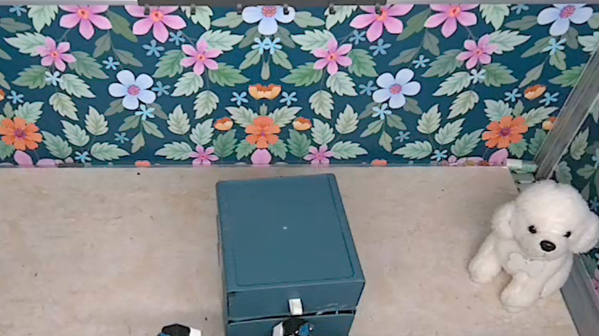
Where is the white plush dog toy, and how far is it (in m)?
(536, 238), 0.907 m
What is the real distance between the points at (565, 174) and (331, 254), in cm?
67.5
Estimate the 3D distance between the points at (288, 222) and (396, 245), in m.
0.34
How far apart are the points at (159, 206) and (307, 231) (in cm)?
41.1
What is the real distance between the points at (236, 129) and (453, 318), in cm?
54.3
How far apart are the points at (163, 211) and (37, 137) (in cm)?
30.7
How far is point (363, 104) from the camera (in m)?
1.15
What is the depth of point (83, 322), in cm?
100.3
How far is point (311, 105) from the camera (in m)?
1.15
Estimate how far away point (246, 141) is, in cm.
121.5
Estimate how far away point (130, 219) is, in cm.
114.7
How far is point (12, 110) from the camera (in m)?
1.15
